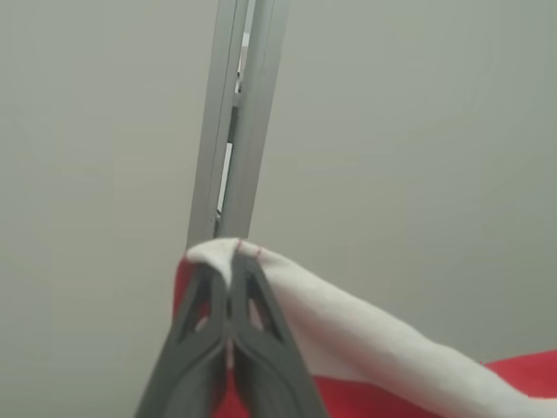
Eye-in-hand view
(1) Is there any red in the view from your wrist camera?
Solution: Yes, there is red fabric near the bottom of the view.
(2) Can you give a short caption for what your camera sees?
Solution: Gripper and cloth before pale panels
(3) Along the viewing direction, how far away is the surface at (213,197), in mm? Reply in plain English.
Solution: Around 566 mm.
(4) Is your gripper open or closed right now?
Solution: Closed, or very nearly so
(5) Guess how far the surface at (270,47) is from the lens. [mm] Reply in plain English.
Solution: 537 mm, roughly.
